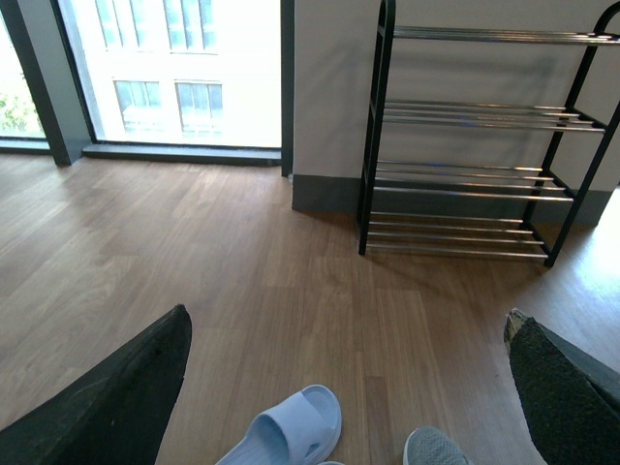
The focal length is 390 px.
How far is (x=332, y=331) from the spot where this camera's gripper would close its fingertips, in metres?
0.680

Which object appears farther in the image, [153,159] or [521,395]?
[153,159]

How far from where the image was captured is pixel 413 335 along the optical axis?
0.750m

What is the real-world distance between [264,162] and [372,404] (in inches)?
43.82

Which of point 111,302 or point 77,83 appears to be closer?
point 111,302

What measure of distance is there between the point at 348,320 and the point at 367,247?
27.6 cm

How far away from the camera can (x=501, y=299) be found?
2.730ft

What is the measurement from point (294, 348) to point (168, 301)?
0.307 meters

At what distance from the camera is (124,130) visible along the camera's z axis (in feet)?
5.802

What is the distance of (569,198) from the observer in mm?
1021

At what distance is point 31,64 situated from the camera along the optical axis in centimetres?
137.3

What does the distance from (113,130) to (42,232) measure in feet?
2.565

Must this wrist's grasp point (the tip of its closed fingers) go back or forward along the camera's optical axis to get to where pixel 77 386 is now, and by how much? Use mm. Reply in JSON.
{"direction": "back", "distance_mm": 32}

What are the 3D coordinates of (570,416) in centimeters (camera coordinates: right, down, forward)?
(5.2, 3.6, 7.6)

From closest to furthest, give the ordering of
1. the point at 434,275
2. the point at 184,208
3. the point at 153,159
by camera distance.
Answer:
the point at 434,275, the point at 184,208, the point at 153,159

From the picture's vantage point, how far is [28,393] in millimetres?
638

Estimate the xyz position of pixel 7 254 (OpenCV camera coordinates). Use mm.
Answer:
(-803, 48, 1016)

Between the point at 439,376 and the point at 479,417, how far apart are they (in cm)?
8.7

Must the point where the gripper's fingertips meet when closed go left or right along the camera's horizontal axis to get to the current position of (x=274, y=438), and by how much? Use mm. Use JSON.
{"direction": "left", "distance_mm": 60}

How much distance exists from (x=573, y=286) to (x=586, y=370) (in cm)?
96.5

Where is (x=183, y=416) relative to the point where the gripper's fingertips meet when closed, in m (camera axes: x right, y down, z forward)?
(-0.210, 0.266, 0.511)

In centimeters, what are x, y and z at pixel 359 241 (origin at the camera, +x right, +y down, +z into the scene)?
(12.7, 1.3, 97.8)

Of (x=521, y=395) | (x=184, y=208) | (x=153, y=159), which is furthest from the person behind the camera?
(x=153, y=159)

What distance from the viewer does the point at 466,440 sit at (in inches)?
22.90

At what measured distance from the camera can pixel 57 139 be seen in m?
1.511

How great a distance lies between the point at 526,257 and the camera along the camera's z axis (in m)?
0.952

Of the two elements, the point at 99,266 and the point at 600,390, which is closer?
the point at 600,390
